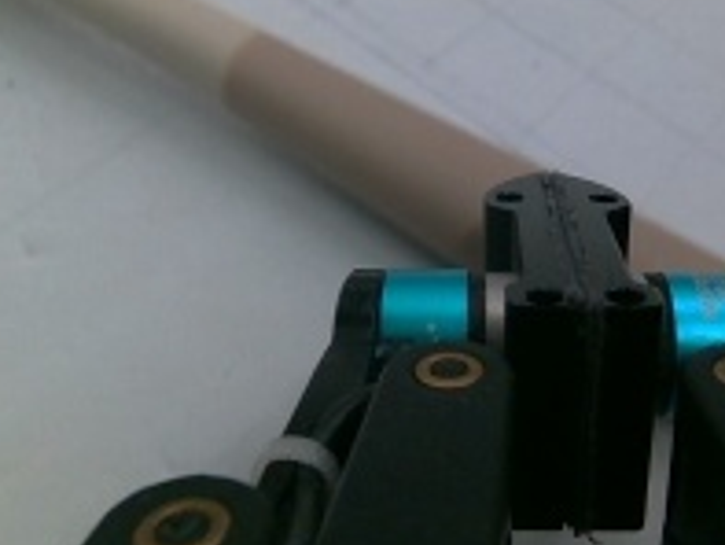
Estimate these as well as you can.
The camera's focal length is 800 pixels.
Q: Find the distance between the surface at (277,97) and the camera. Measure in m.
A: Somewhere near 0.125 m.
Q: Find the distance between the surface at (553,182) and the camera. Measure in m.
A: Somewhere near 0.097 m.
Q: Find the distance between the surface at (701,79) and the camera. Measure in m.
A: Somewhere near 0.147 m.
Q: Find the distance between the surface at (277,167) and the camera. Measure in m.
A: Somewhere near 0.138 m.
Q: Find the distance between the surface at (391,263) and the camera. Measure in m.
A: Somewhere near 0.118 m.
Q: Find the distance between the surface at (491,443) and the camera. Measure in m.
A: Somewhere near 0.058 m.
